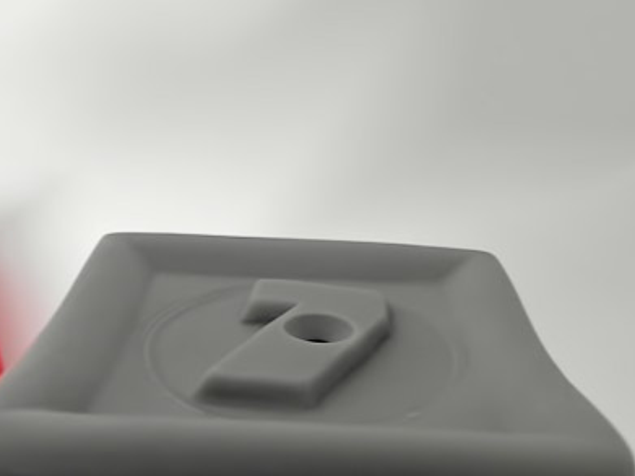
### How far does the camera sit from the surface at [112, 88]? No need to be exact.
214 millimeters

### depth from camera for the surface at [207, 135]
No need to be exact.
217 millimeters

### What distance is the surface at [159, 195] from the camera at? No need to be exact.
222 millimeters

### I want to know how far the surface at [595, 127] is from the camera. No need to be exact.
217 millimeters

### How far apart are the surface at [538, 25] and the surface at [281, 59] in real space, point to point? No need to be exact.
65 millimeters

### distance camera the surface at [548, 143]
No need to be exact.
218 millimeters

